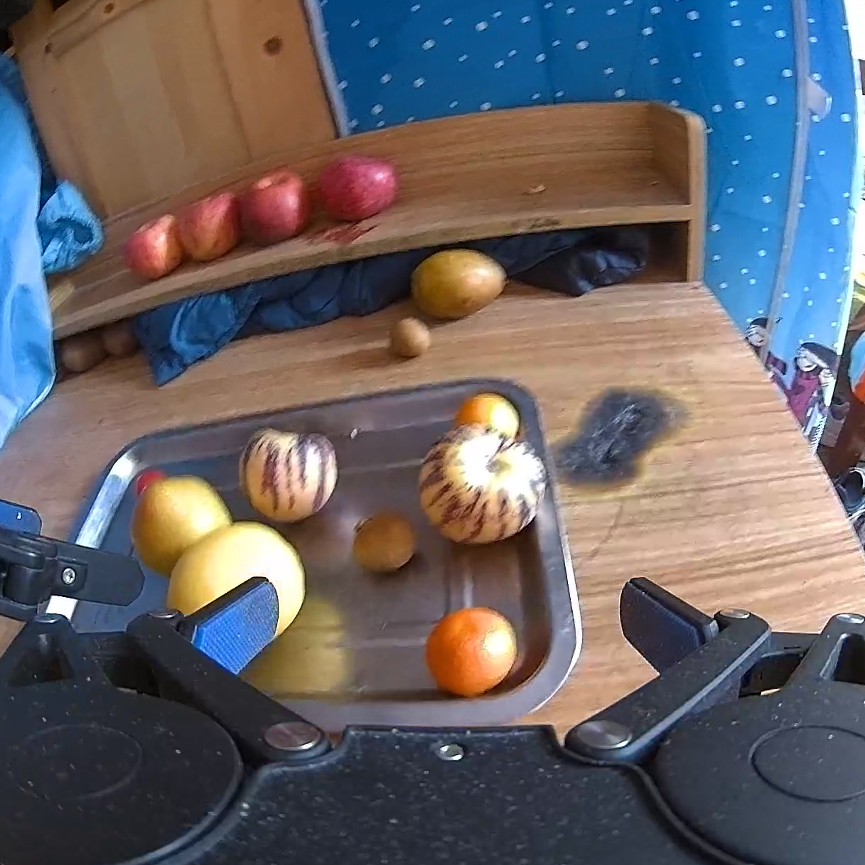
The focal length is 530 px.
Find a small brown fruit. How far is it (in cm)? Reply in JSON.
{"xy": [385, 536], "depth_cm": 23.8}
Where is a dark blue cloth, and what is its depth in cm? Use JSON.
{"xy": [180, 335], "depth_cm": 42.5}
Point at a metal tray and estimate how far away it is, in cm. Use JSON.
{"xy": [350, 659], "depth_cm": 21.7}
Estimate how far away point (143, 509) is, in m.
0.241
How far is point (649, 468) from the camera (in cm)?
26.3
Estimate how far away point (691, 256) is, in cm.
37.7
